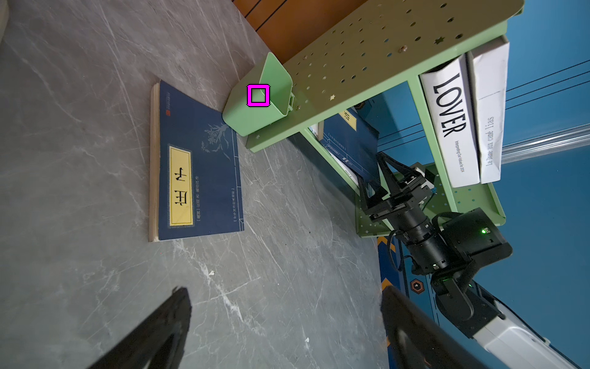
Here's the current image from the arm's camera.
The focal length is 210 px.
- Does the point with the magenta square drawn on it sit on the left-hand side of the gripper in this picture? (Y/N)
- Y
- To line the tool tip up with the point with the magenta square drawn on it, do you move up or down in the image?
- up
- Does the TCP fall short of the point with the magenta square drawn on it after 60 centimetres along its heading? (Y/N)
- N
